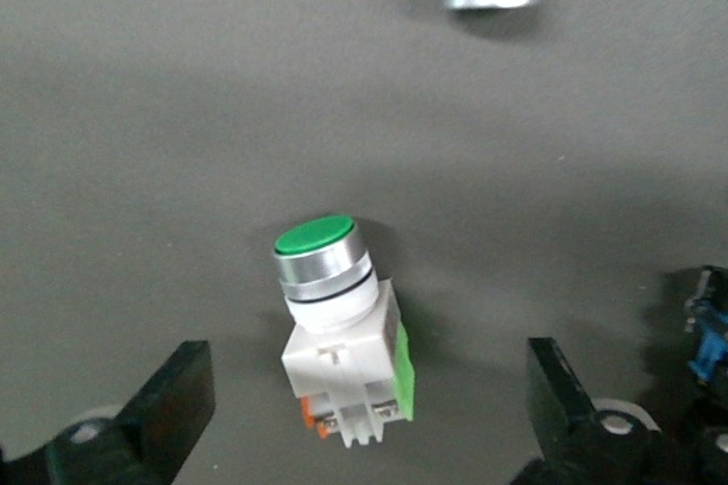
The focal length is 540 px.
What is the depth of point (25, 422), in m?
0.203
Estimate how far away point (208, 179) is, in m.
0.177
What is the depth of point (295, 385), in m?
0.155
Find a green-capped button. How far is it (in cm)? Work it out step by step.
Position in the image: (319, 234)
Edges: (276, 248), (352, 222)
Span in the image = √((352 - 276)² + (248 - 222)²) = 80 px
True span ≈ 2.4 cm
Depth = focal length · true span / span in the image = 540 · 2.4 / 80 = 16.2 cm
